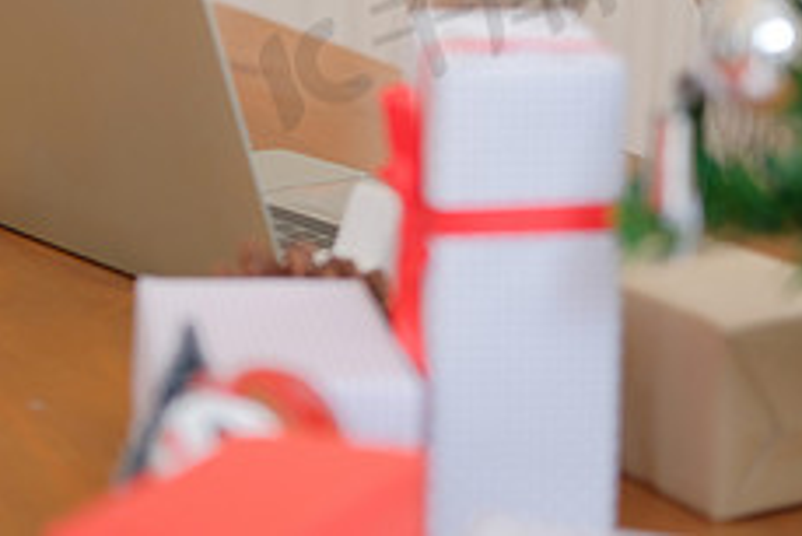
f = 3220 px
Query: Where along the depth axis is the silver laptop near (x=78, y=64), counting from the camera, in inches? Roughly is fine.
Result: About 72 in from the camera.
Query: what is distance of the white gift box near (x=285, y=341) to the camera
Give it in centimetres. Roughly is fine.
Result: 145 cm from the camera.
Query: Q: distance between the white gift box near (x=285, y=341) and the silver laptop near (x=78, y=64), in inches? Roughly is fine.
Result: 16 in or so.
